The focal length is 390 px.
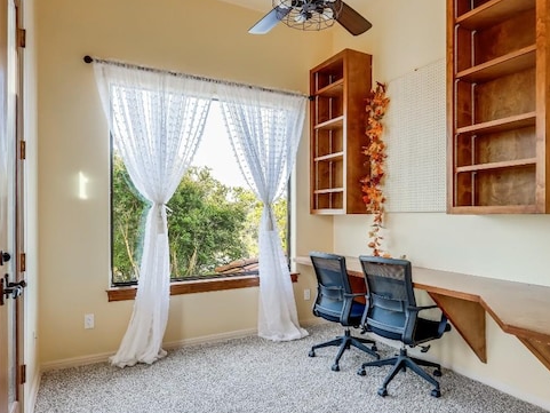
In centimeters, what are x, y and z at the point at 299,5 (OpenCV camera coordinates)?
(15, -120, 237)

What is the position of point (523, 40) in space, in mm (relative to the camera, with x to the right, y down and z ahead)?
(1569, -1048, 2373)

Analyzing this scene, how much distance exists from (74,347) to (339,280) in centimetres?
218

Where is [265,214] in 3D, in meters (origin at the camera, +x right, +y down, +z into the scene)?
(-0.08, 0.08, 3.91)

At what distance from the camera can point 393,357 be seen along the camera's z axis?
2.99 m

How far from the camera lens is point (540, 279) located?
2.27m

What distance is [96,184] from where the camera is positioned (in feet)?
11.1

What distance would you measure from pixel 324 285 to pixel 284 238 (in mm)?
1048

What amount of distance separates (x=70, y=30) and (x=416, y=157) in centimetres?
299

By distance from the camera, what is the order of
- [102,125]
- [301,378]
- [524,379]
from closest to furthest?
1. [524,379]
2. [301,378]
3. [102,125]

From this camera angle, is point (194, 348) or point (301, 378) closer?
point (301, 378)

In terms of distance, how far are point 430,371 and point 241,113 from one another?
9.23 feet

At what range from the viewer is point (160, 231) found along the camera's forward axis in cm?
342

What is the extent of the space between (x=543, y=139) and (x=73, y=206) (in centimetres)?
332

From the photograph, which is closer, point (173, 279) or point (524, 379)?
point (524, 379)

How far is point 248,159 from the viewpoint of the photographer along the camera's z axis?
3873 millimetres

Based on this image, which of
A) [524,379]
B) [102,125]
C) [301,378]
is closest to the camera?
[524,379]

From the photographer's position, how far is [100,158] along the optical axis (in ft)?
11.1

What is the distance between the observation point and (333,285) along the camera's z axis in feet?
10.5

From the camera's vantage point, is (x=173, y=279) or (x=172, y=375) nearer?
(x=172, y=375)

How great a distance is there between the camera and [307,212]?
423 cm

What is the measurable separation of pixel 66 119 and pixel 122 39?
838 millimetres

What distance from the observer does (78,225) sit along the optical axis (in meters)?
3.30
